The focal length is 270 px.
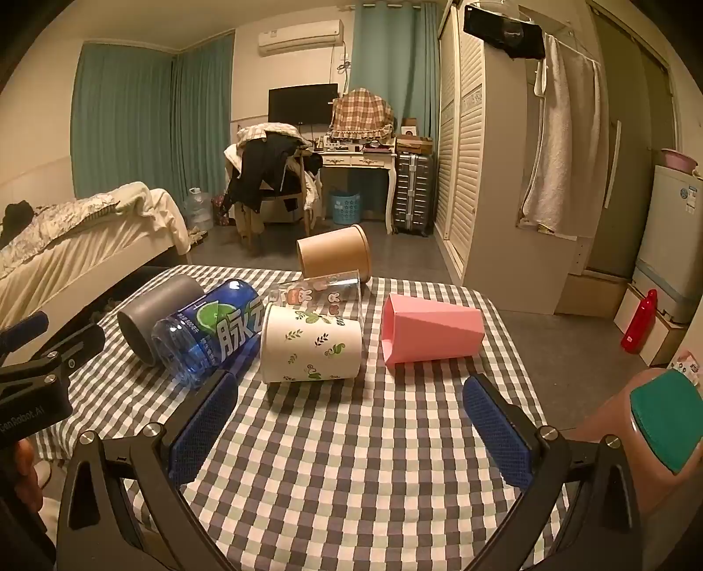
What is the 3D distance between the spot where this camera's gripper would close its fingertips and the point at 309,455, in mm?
99

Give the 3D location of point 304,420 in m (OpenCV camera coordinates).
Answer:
(-0.038, 0.102, 0.202)

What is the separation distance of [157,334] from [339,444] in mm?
179

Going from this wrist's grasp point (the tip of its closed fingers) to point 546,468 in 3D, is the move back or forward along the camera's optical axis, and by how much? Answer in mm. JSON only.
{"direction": "back", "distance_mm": 84}

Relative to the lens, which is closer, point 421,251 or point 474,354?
point 474,354

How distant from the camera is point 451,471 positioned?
159 millimetres

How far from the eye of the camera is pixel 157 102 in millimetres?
2013

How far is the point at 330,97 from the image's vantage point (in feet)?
6.983

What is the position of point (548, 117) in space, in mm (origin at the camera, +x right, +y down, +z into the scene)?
(858, -778, 753)

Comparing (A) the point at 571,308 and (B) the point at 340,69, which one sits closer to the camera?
(A) the point at 571,308

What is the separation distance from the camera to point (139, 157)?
209.8 centimetres

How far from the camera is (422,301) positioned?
0.835ft

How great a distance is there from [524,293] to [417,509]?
1.375 metres

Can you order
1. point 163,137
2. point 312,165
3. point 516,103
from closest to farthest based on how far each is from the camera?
1. point 516,103
2. point 312,165
3. point 163,137

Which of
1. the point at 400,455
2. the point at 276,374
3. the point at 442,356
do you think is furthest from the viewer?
the point at 442,356

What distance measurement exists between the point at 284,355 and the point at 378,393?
0.299 ft

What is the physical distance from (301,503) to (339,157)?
2.338 meters

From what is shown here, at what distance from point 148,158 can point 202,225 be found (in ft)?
4.318

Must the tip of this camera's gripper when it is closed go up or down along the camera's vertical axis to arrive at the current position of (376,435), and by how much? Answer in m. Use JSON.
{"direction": "down", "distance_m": 0.073}

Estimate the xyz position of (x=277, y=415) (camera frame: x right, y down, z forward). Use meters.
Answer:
(-0.062, 0.100, 0.205)

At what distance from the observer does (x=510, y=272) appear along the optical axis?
1.163m

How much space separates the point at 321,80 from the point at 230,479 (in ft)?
9.756

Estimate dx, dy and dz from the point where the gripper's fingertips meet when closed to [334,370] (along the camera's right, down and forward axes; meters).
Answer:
(-0.016, 0.026, 0.089)

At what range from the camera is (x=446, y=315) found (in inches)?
9.57

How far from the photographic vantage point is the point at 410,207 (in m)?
2.183

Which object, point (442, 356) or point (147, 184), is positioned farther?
point (147, 184)

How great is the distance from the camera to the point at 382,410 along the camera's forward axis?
21.3 cm
